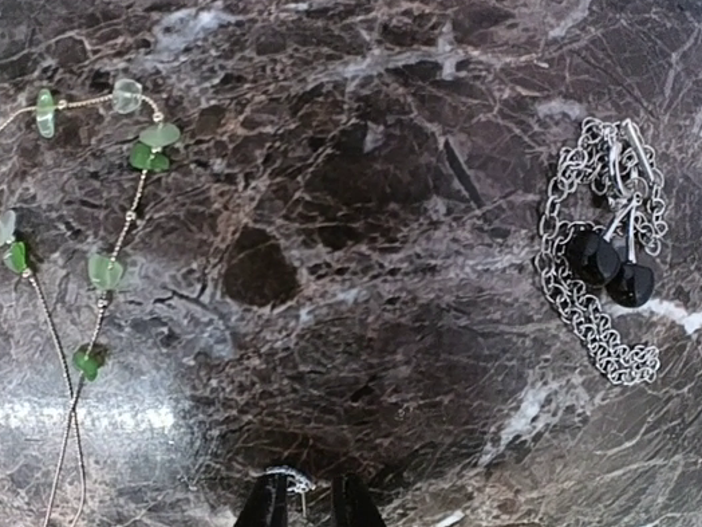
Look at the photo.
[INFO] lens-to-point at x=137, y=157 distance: 8.7 cm.
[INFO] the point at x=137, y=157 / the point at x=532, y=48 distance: 9.3 cm.
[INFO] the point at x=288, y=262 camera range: 9.6 cm.
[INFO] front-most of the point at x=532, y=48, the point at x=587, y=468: The point at x=532, y=48.
